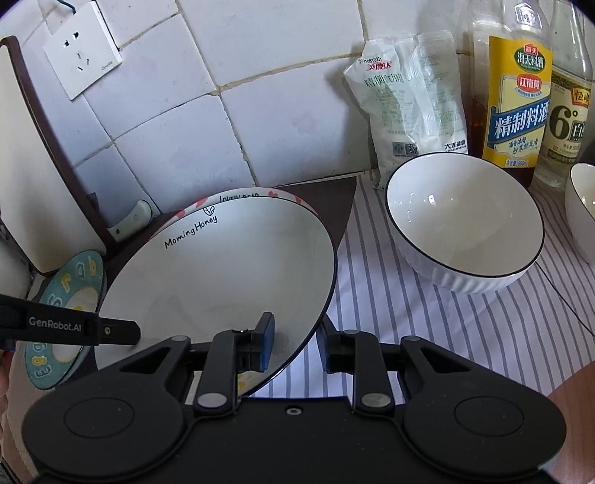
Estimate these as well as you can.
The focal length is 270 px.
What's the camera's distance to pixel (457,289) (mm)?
145 mm
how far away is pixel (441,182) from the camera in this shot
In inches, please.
7.5 in
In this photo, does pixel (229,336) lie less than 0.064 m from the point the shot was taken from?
No
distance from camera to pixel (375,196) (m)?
0.262 m
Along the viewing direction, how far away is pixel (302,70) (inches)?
8.5 in
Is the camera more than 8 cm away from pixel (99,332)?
Yes
